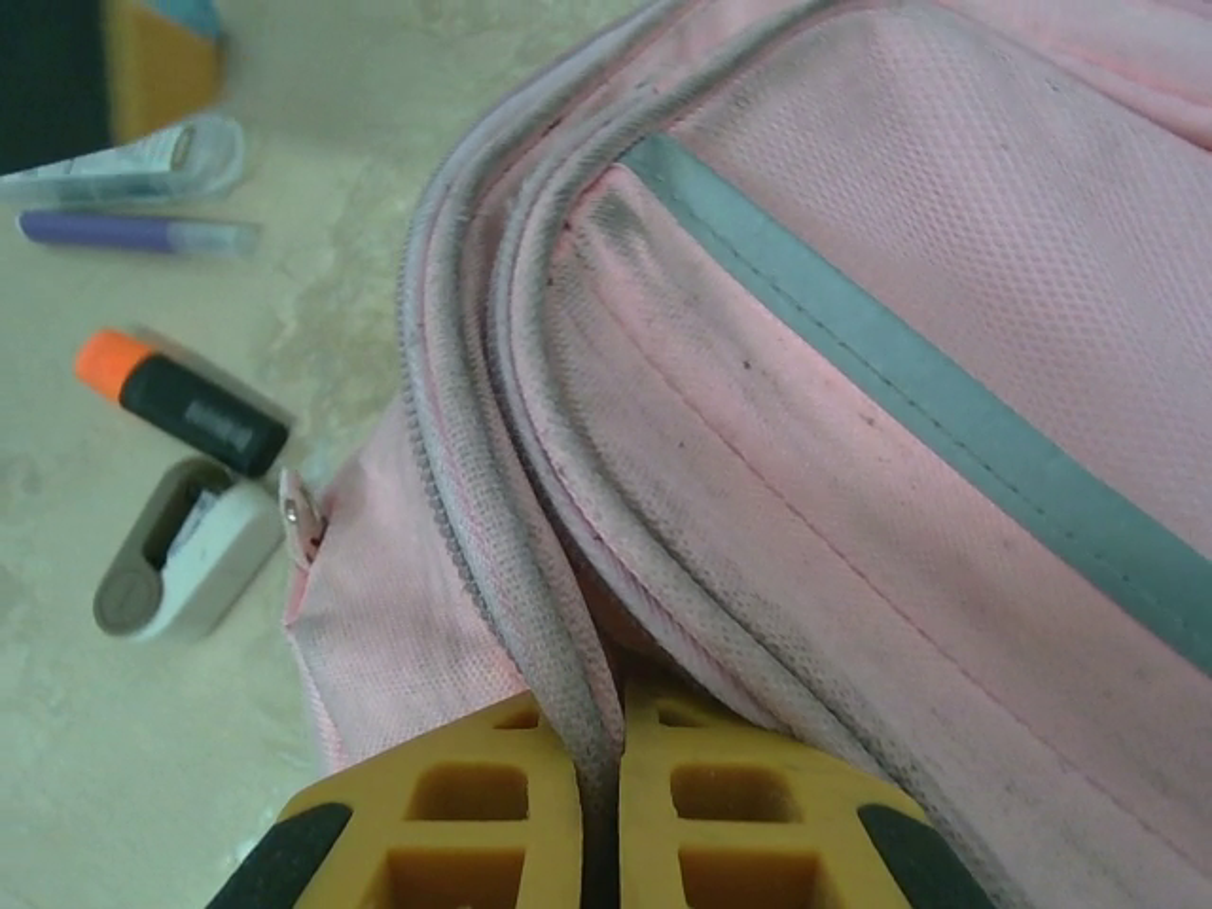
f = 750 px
### If the photo were flipped upside down, which of the pale tube or the grey strip would end up nearer the top edge?
the grey strip

### Would the lens need a shorter focus distance for the pale tube than for the grey strip?
no

### With two side-by-side cameras at this spot, which would have the smaller pixel offset between views: the pale tube or the grey strip?
the pale tube

### For a viewer looking at a mirror reflection of this photo, which item sits on the right-hand side, the pale tube or the grey strip?
the pale tube

